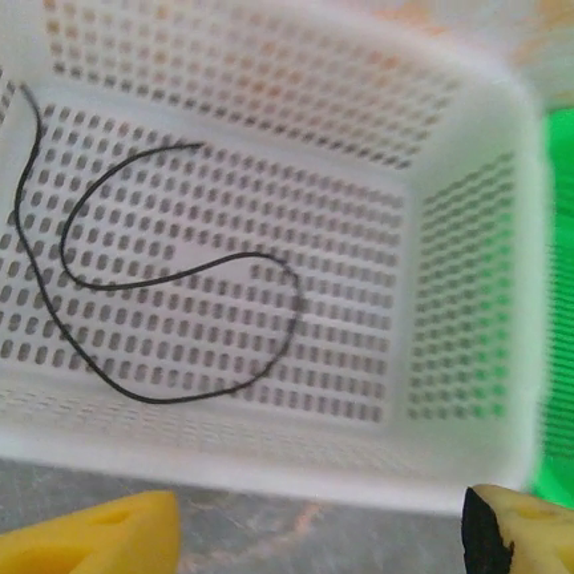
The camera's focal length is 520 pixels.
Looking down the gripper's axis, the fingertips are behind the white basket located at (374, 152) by 32 centimeters.
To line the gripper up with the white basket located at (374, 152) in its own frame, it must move 2 centimeters up.
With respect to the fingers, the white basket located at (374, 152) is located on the right.
